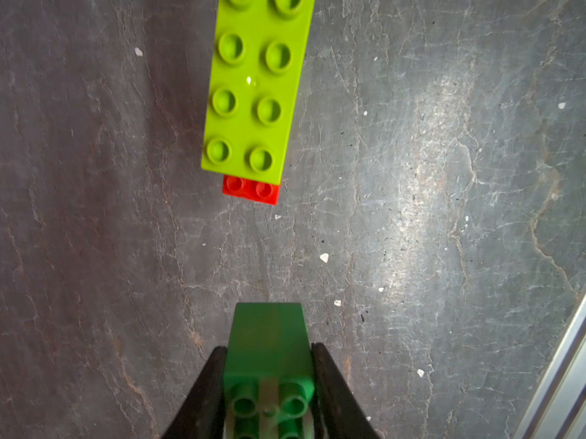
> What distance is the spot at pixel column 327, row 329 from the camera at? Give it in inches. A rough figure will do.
10 inches
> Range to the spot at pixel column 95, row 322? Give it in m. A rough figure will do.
0.27 metres
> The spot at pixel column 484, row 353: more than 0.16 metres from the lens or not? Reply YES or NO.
YES
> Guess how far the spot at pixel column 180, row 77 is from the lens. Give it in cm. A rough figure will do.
21 centimetres
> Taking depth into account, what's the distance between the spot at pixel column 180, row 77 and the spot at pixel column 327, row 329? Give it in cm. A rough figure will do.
27 centimetres
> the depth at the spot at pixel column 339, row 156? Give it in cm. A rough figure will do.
22 centimetres
